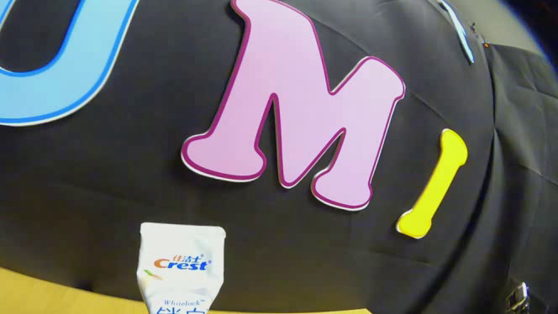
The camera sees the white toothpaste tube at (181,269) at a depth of 11.5 cm.
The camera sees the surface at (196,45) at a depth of 29.7 cm.
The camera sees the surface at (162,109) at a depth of 29.3 cm.
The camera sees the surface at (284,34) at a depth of 34.3 cm.
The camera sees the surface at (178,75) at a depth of 29.5 cm.
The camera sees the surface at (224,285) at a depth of 41.1 cm.
